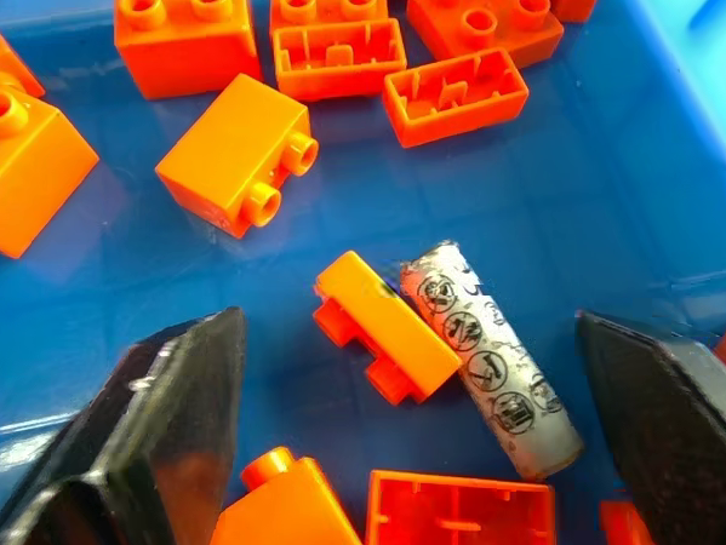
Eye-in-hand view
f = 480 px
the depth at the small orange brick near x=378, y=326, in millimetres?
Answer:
92mm
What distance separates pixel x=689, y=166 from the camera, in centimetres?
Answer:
11.9cm
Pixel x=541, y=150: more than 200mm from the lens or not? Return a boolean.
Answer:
False
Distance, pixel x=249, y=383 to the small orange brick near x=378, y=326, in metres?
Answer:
0.032m
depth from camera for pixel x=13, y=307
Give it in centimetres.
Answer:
10.5cm
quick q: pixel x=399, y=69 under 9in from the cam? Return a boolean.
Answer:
True
